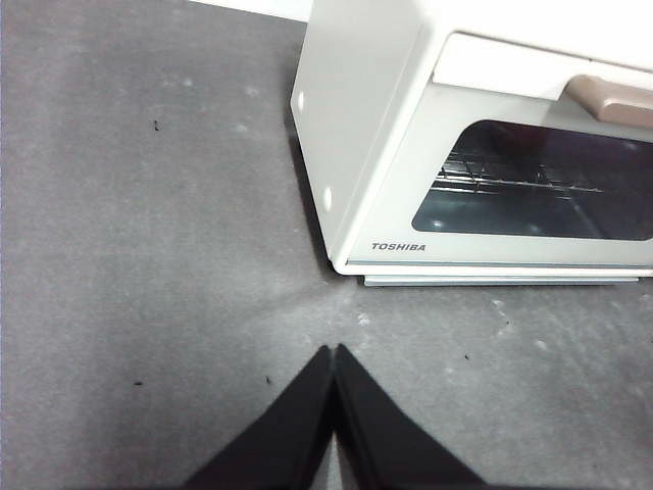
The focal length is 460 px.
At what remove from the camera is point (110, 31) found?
51.5 centimetres

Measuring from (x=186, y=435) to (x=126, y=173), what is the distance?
0.722 feet

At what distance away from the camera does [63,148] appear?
375mm

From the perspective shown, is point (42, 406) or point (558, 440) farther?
point (558, 440)

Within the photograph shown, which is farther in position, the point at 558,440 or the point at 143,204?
the point at 143,204

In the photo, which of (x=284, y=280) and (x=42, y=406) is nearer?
(x=42, y=406)

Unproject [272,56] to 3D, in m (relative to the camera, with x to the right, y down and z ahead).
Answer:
(-0.077, -0.236, 0.579)

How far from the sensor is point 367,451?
7.2 centimetres

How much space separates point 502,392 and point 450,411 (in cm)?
4.8

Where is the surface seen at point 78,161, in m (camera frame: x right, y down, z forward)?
(-0.203, -0.067, 0.369)

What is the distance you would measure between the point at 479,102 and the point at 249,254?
0.646ft

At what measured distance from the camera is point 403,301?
363 mm

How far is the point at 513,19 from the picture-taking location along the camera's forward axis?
0.21 meters

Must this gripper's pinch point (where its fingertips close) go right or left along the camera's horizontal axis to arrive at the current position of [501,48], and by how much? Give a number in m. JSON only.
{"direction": "right", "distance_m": 0.076}

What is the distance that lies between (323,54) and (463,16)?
167 mm

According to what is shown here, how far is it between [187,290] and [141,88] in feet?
0.82

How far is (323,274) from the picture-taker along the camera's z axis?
360 mm

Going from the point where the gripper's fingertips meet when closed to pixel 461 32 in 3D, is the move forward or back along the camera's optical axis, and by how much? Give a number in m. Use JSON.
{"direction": "forward", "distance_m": 0.085}

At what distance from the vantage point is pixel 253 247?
14.11 inches

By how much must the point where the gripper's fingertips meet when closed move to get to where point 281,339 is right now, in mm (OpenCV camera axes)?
(-37, 33, 186)

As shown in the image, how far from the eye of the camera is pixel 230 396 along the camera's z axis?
0.900ft

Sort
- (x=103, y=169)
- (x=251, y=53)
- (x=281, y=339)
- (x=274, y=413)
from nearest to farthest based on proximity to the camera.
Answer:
(x=274, y=413) → (x=281, y=339) → (x=103, y=169) → (x=251, y=53)

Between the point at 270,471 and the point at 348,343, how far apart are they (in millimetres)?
255

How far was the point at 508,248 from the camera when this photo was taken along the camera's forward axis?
1.159 feet

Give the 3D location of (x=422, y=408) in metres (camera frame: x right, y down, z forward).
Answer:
(0.058, 0.107, 0.304)

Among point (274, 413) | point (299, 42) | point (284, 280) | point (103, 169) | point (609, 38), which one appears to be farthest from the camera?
point (299, 42)

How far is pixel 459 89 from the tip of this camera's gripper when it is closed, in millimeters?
163
